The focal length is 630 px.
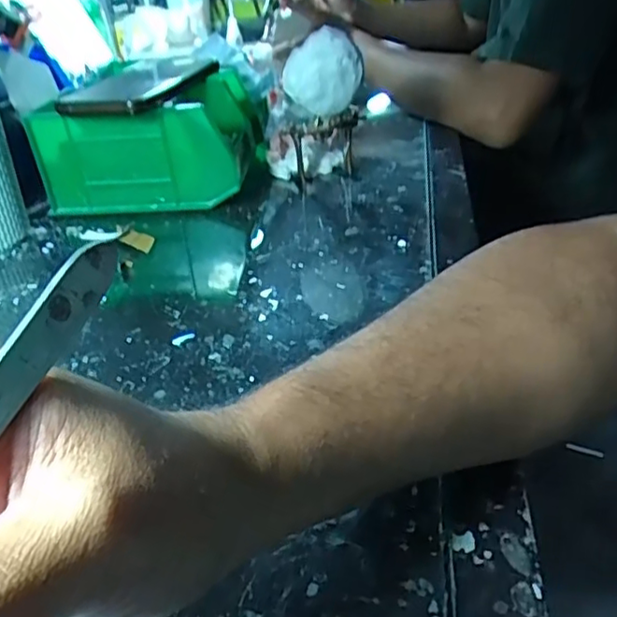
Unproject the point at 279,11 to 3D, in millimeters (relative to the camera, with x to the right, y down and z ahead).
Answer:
(-38, -381, 810)

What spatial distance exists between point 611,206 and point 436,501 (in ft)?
2.820

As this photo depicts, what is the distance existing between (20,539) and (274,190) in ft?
1.675

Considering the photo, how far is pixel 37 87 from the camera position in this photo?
1.966 ft

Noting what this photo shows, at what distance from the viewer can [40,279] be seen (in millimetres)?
446

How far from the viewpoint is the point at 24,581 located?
0.361ft

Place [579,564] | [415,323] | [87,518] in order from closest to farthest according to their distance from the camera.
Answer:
[87,518] < [415,323] < [579,564]

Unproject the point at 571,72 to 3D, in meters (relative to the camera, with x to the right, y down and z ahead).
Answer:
(0.262, -0.235, 0.628)

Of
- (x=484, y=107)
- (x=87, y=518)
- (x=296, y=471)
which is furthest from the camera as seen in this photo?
(x=484, y=107)

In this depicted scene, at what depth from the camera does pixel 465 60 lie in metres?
0.646

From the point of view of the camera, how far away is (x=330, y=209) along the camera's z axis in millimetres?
513

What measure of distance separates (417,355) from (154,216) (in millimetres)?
362

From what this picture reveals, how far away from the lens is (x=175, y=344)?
0.367m

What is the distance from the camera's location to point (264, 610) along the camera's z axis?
22.3cm

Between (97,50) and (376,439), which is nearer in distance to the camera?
(376,439)

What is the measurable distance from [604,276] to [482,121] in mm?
478

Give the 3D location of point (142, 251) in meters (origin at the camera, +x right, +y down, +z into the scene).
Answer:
(-0.125, -0.043, 0.477)

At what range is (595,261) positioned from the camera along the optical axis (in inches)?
11.09

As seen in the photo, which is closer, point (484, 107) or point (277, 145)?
point (277, 145)

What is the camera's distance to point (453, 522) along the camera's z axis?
9.80 inches

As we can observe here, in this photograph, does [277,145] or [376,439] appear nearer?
[376,439]

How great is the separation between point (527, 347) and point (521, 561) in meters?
0.080

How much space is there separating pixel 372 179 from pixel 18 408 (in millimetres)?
457
